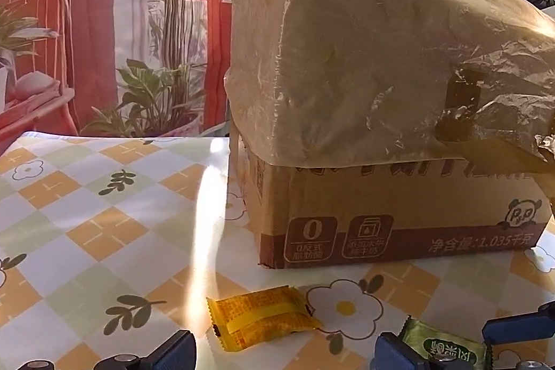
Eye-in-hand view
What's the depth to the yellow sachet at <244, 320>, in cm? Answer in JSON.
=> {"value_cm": 25.1}
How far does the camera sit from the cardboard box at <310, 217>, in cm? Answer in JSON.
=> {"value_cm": 26.9}
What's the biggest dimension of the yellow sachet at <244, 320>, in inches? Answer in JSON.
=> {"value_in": 2.5}
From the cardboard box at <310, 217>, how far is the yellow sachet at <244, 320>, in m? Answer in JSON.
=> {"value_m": 0.081}
